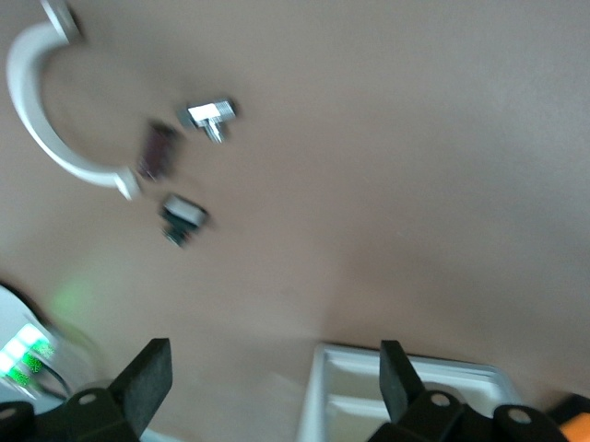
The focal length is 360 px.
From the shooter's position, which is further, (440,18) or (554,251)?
(554,251)

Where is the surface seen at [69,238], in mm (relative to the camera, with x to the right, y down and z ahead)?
(-320, 20, 497)

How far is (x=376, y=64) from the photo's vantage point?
1.132 ft

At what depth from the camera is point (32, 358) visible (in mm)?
575

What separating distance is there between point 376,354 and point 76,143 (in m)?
0.50

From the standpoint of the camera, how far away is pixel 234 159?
0.41 m

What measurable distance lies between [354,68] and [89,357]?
650 mm

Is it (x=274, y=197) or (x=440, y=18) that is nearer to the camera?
(x=440, y=18)

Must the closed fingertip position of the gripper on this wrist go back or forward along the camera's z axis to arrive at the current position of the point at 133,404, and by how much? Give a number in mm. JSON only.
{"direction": "back", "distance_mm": 47}

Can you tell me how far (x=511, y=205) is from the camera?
40.9 cm

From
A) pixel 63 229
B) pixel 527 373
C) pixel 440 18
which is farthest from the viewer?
pixel 527 373

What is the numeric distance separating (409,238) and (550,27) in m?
0.25

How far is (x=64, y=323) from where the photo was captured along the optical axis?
59.4 centimetres

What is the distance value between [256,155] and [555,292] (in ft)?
1.40

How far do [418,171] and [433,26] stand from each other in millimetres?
144

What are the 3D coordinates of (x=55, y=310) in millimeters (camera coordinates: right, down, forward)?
(-395, 140, 578)

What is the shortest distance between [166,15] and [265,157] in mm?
167

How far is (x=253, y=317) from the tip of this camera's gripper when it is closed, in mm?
392

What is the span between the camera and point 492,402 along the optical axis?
0.53m

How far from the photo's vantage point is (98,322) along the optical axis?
58.5 centimetres

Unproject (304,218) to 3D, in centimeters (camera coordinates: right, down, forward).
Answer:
(0.8, -0.8, 44.5)

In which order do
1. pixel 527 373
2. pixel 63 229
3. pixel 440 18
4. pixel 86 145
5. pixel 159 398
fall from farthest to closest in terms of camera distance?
pixel 527 373, pixel 63 229, pixel 86 145, pixel 440 18, pixel 159 398

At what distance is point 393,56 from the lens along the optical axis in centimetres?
34.0

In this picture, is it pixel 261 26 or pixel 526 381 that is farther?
pixel 526 381

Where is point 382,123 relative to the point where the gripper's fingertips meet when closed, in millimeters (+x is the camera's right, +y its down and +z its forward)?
(99, -169, 210)

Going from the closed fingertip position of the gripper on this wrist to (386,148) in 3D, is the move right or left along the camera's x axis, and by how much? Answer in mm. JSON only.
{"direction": "right", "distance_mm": 107}

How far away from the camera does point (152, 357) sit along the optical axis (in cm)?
13.2
